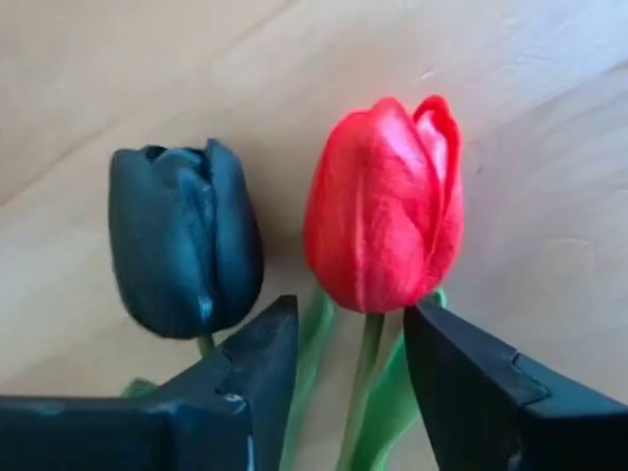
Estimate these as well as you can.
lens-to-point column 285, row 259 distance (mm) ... 116
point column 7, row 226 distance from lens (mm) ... 119
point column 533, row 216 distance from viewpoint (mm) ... 107
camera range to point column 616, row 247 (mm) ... 109
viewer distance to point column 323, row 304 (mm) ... 119
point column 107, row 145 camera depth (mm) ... 108
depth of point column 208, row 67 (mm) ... 100
